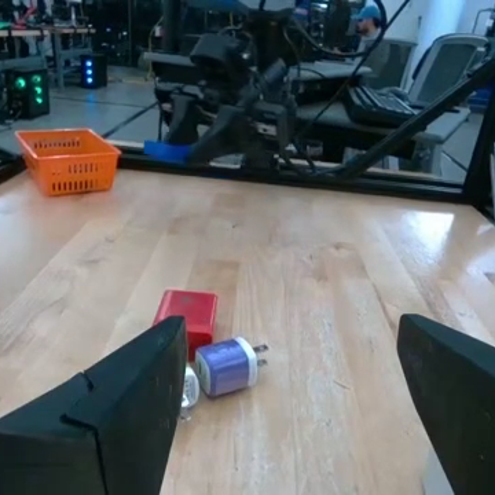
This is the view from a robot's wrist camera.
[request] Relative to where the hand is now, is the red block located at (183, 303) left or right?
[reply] left
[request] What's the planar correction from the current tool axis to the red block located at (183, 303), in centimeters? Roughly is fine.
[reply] Shift 6 centimeters to the left and 10 centimeters down.
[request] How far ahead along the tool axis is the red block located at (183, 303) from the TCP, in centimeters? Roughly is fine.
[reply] 22 centimeters or so.
